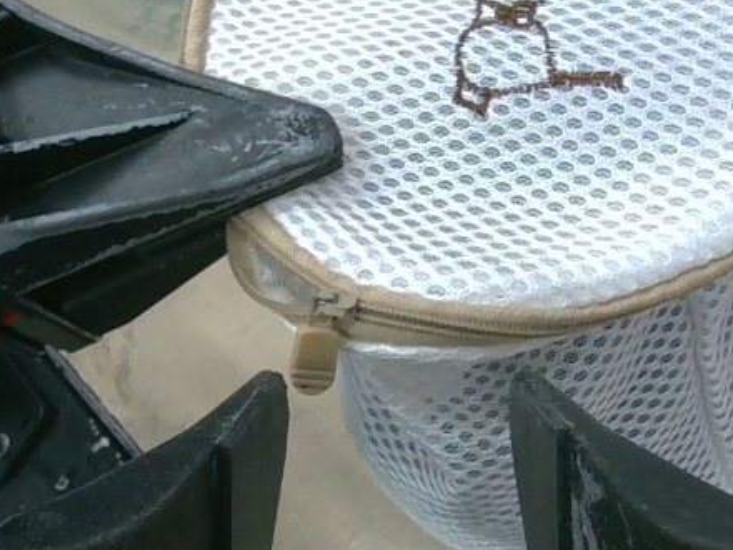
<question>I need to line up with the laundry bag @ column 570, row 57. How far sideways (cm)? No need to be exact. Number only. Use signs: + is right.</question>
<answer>4</answer>
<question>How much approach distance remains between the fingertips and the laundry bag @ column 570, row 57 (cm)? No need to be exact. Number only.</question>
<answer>7</answer>
